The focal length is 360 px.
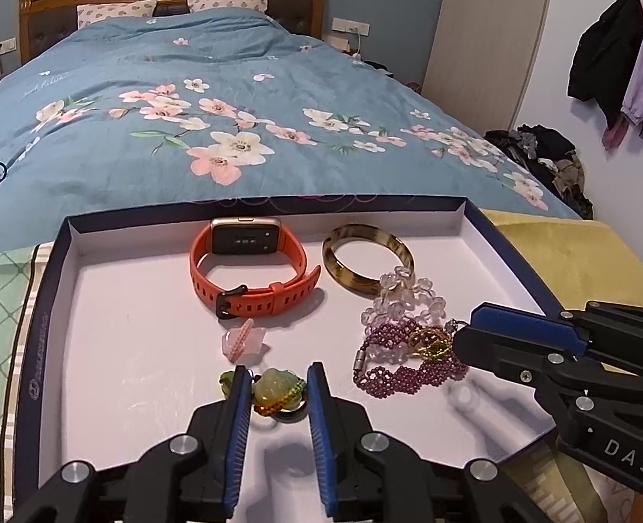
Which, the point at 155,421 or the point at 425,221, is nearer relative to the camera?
the point at 155,421

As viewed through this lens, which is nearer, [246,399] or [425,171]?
[246,399]

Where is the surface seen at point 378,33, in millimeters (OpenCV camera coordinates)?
(425, -1530, 2055)

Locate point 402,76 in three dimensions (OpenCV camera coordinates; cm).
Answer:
(62.0, -134.0, 232.6)

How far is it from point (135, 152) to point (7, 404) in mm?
357

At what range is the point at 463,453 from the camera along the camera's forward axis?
14.8cm

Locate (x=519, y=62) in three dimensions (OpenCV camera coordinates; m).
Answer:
(1.133, -1.107, 1.552)

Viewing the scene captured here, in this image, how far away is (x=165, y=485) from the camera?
58mm

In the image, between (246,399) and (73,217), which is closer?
(246,399)

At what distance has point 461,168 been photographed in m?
0.652

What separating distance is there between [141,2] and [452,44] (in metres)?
1.923

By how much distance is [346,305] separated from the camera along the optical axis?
20.6 cm

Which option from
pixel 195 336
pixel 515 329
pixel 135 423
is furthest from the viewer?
pixel 195 336

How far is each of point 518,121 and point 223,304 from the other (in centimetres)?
205.9

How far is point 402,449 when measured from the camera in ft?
0.250

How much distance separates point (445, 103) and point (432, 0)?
0.787 meters

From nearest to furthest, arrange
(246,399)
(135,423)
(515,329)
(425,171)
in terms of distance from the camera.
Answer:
1. (246,399)
2. (135,423)
3. (515,329)
4. (425,171)

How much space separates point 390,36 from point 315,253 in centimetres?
246.0

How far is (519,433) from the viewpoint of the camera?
16.0 centimetres

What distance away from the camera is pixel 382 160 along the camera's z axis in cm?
58.4

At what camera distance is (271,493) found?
120 mm

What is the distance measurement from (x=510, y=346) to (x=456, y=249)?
0.154 meters

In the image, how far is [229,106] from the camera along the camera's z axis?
65.9 cm
